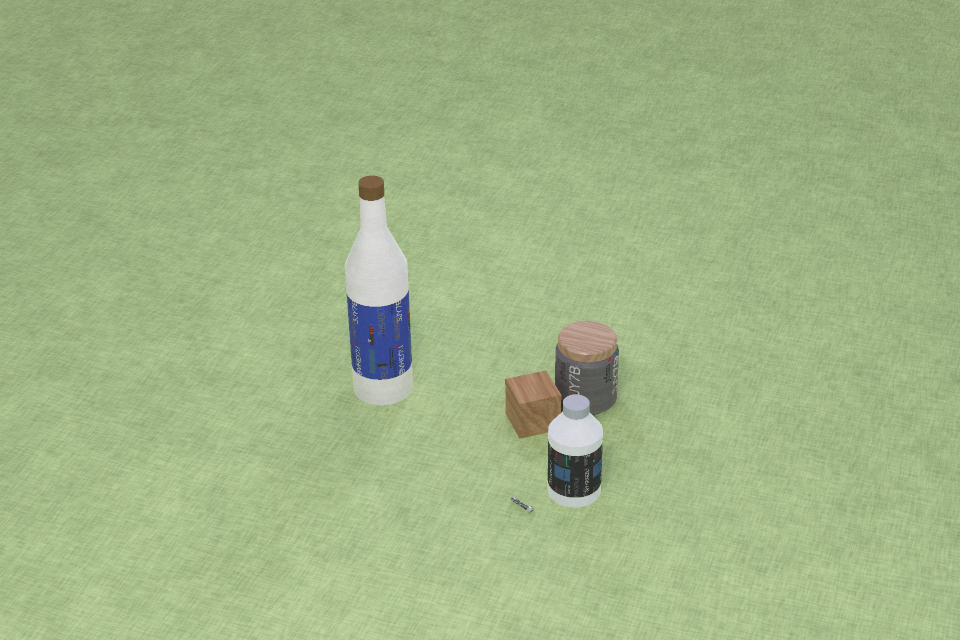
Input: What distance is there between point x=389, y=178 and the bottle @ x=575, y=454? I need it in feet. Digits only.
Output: 2.7
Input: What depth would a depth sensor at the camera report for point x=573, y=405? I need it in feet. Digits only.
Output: 6.2
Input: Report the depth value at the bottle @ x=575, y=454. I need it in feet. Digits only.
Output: 6.2
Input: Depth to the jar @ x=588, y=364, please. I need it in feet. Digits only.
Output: 6.6
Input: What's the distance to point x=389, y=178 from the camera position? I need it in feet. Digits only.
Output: 8.4
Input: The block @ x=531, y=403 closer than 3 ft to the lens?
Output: nope
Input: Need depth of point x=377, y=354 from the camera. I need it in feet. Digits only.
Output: 6.7
